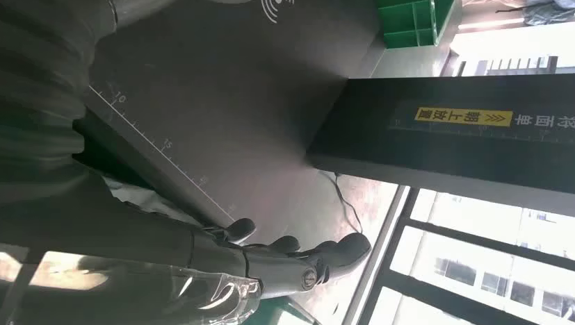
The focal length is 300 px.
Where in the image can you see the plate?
(224, 87)

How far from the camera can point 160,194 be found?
0.897ft

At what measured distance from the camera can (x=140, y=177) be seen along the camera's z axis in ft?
0.844

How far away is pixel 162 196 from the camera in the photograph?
276 millimetres

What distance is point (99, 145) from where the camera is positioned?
0.740 feet
